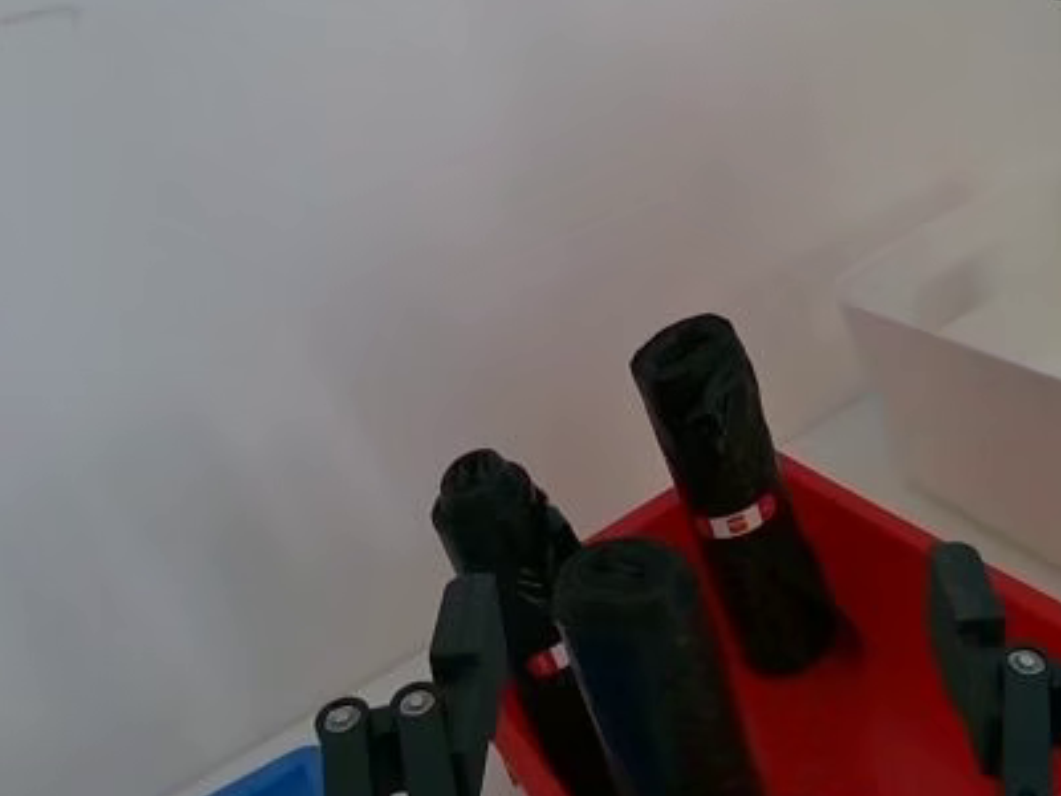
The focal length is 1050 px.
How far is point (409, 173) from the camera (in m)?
0.50
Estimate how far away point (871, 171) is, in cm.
62.9
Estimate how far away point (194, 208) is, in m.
0.45
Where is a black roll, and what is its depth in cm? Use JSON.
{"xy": [693, 372], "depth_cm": 39.2}
